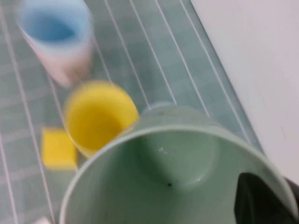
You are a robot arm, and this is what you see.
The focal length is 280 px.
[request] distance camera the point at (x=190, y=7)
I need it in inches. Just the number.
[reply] 18.9
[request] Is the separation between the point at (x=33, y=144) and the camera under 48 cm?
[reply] Yes
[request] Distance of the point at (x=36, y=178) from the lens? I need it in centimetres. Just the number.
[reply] 36.1
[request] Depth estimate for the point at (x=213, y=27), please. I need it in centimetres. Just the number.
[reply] 45.1
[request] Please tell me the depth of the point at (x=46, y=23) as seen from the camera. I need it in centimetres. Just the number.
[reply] 32.1
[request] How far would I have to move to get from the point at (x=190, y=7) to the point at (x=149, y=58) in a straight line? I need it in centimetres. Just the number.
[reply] 12.8
